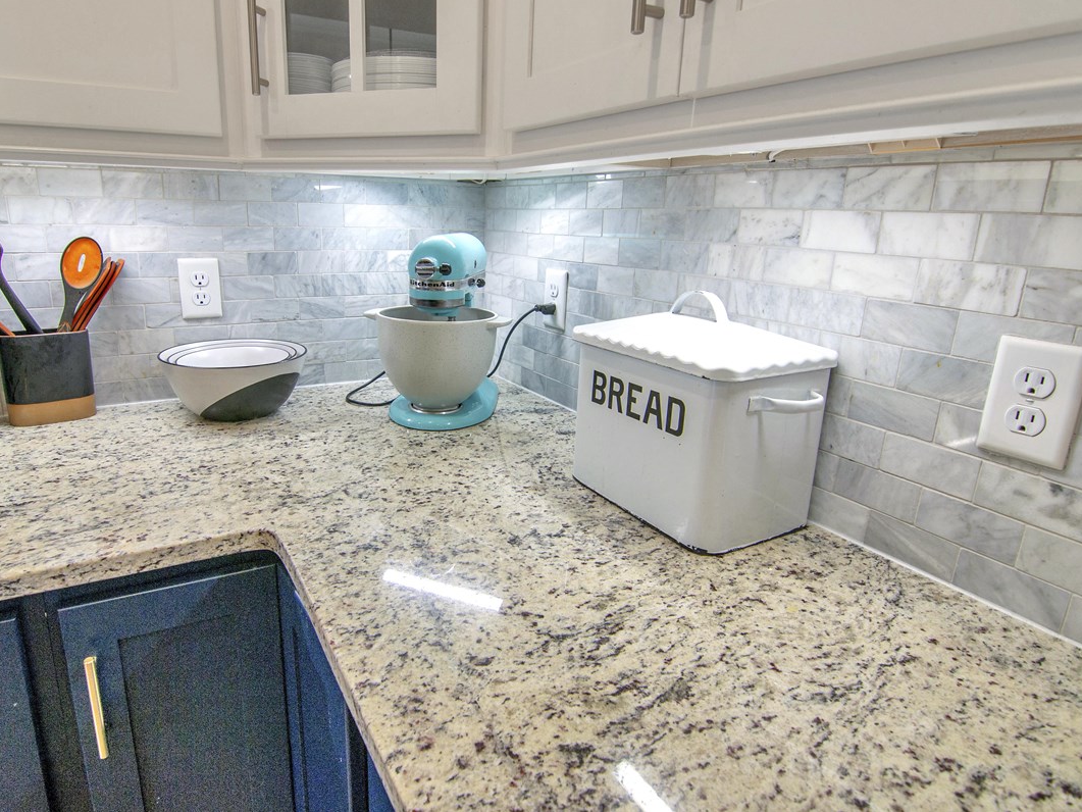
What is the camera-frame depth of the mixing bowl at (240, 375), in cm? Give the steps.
Edge pixels: (157, 356), (305, 356)
True size across the line of sight ≈ 29.3 cm
Size in pixels = 305 - 157 = 148 px
Focal length ≈ 580 px
Depth = focal length * true size / size in pixels = 580 * 29.3 / 148 = 114.8 cm
